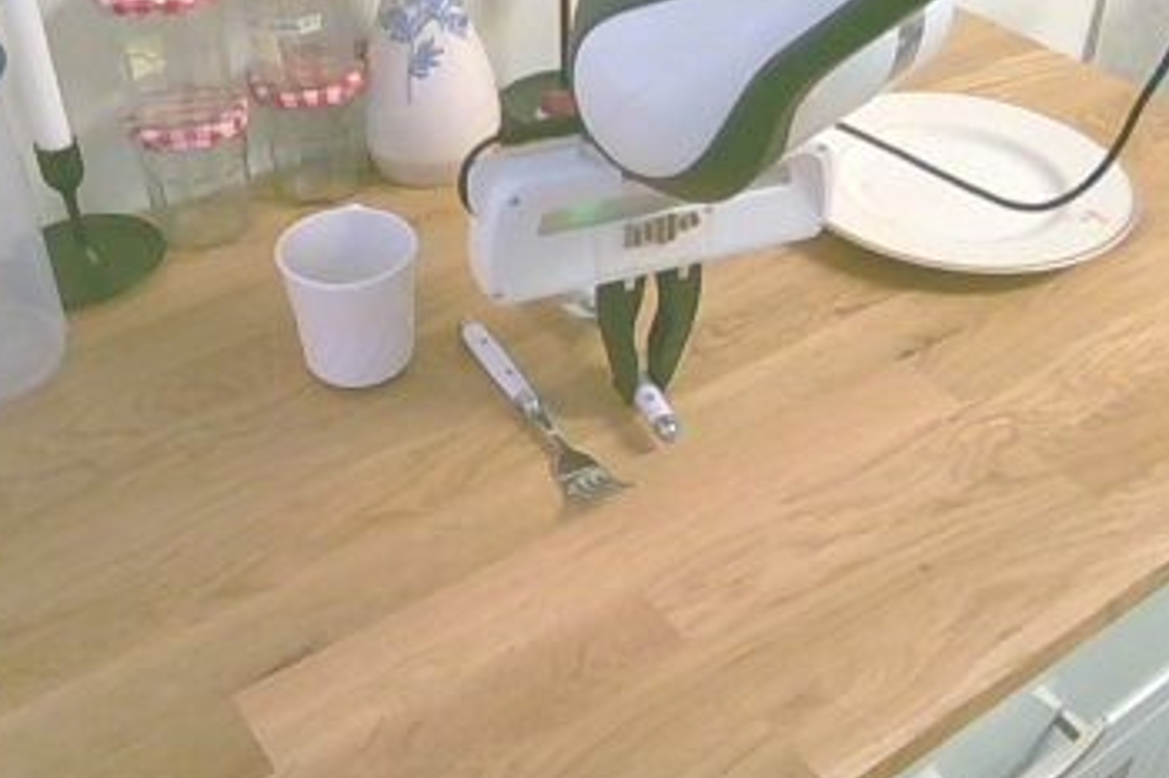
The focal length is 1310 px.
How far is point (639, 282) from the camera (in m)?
0.71
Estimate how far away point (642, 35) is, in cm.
47.5
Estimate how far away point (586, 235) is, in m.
0.67
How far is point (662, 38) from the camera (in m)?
0.47
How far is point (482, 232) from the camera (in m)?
0.66
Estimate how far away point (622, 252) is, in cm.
68.6
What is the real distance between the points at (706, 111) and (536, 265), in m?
0.21
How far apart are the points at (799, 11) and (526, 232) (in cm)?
24.7
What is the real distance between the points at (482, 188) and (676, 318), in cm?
14.9
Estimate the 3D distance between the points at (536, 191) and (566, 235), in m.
0.03
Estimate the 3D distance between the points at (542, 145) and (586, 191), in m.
0.03
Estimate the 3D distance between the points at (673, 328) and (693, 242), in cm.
6.3
